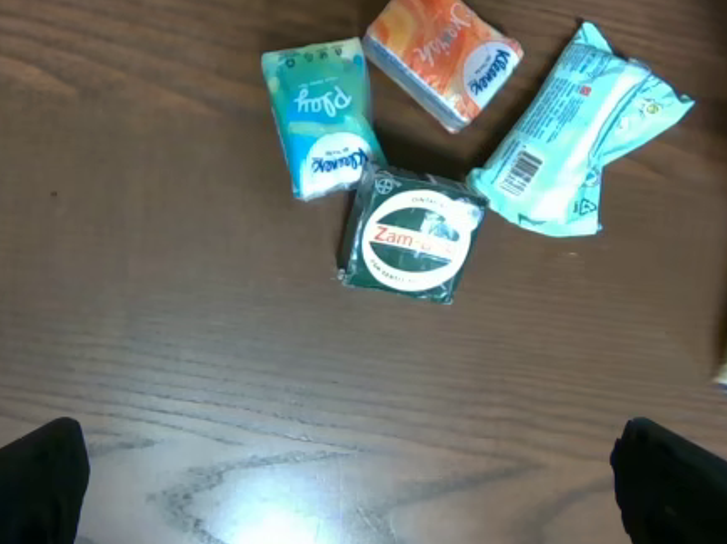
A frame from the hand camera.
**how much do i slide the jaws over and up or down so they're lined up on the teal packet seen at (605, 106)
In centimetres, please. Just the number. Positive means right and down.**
[13.8, -1.8]

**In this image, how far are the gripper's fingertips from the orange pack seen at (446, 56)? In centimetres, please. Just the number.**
24.0

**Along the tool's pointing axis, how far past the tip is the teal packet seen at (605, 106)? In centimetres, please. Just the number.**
22.6

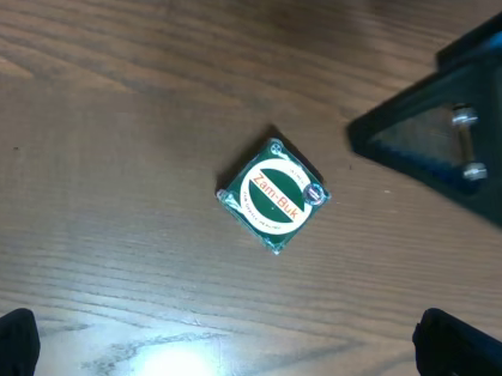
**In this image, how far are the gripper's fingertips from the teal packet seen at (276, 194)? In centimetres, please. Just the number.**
20.2

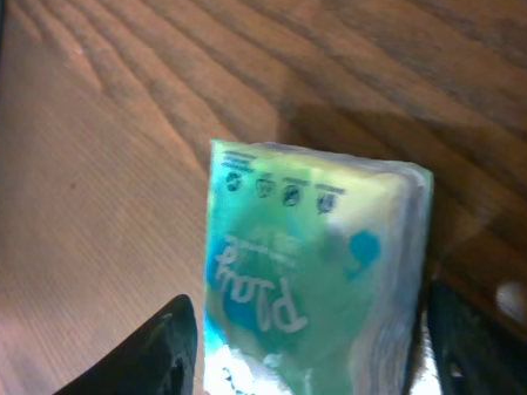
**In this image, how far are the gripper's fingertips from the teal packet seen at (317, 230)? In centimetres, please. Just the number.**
3.2

